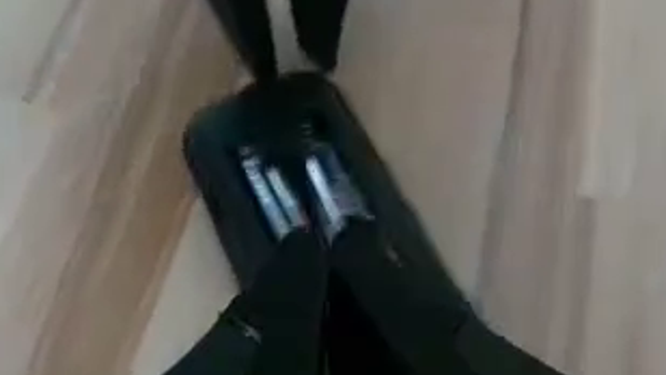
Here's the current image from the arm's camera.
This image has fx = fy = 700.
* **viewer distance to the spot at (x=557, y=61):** 19 cm
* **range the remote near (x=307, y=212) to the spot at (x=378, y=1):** 8 cm
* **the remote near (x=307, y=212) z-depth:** 15 cm
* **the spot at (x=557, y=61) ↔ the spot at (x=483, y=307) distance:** 7 cm
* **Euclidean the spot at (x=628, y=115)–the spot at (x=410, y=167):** 6 cm
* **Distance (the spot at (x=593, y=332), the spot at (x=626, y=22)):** 9 cm
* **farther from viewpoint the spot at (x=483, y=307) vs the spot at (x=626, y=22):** the spot at (x=626, y=22)
